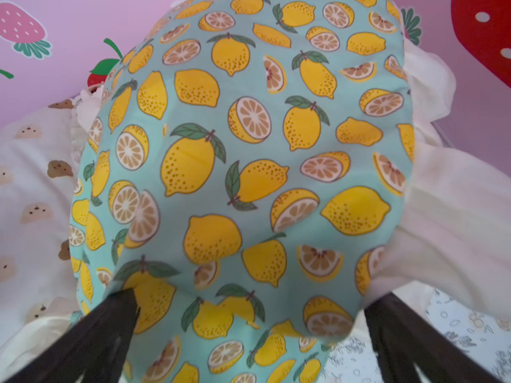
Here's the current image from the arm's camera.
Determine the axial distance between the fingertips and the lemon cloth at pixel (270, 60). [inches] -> 2.8 in.
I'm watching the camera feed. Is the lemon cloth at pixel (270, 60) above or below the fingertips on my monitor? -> Above.
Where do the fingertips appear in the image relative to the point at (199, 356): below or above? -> Above.
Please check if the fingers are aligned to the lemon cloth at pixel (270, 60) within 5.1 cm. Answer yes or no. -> No.
